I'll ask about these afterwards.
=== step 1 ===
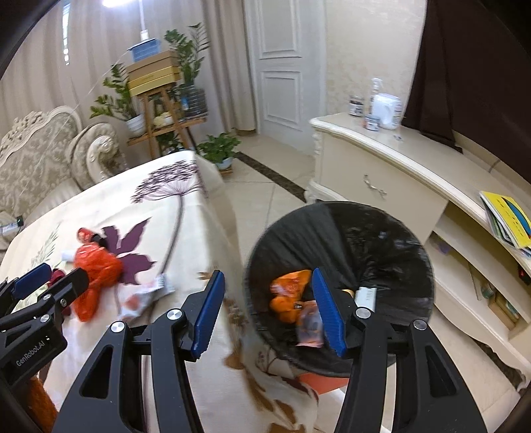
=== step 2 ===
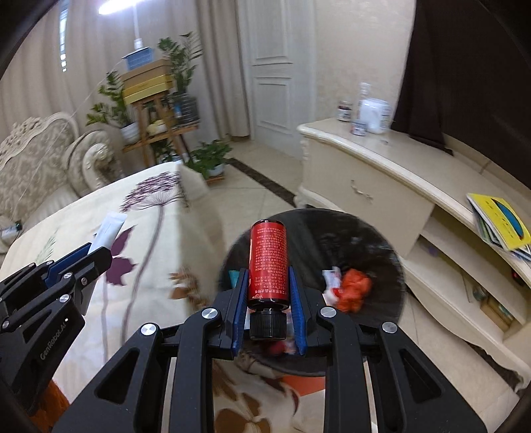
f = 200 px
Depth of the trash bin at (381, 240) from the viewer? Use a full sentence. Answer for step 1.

Looking through the camera, the trash bin at (381, 240) is about 12 inches away.

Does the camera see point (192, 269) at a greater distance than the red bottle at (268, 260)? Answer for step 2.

Yes

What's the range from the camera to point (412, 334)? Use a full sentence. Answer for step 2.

Point (412, 334) is at a depth of 24 inches.

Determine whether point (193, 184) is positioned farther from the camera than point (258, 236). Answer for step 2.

Yes

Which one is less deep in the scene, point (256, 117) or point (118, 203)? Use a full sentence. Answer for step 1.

Of point (256, 117) and point (118, 203), the shallower in depth is point (118, 203).

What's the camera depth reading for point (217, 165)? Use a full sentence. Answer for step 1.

Point (217, 165) appears at a camera distance of 52 inches.

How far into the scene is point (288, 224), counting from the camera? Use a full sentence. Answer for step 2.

The z-distance from the camera to point (288, 224) is 14 inches.

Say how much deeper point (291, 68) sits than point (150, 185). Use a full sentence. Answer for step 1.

The depth of point (291, 68) exceeds that of point (150, 185) by 39 inches.

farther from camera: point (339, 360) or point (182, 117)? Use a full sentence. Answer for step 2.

As for point (339, 360) and point (182, 117), the farther away is point (182, 117).

